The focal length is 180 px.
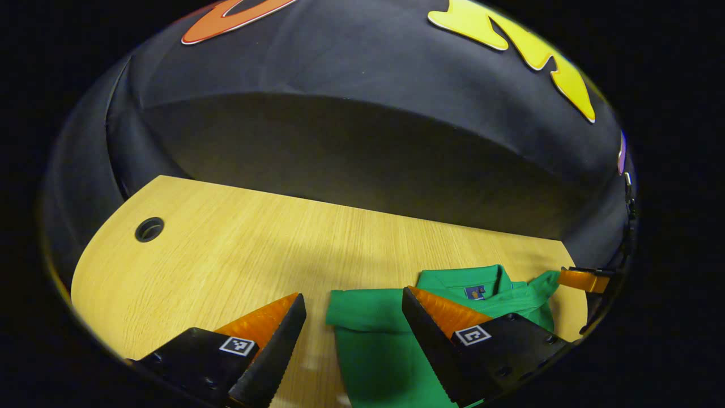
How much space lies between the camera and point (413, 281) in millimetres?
200

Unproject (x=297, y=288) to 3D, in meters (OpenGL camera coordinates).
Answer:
(-0.069, -0.100, -0.167)

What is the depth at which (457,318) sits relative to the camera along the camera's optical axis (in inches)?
2.92

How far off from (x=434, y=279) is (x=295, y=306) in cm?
17.0

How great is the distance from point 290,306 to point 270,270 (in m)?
0.10

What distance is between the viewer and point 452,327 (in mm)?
67

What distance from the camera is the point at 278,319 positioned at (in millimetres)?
79

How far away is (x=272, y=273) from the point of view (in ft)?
0.57

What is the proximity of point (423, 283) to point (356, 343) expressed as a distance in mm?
114

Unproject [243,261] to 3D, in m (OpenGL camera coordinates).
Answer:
(-0.141, -0.076, -0.174)

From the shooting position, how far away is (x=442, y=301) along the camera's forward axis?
10.0cm

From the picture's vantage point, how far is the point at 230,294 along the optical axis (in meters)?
0.14

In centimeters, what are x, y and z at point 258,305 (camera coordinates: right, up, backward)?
(-10.8, -11.9, -14.1)

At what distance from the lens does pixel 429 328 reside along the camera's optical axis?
0.08 meters
